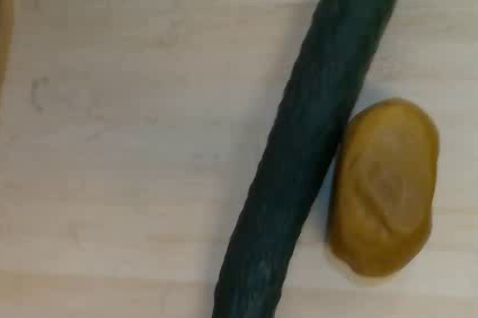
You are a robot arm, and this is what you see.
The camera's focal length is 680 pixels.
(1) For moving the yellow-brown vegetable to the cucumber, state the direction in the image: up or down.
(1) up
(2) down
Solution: (1)
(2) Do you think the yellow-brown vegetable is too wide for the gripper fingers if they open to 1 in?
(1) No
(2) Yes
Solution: (2)
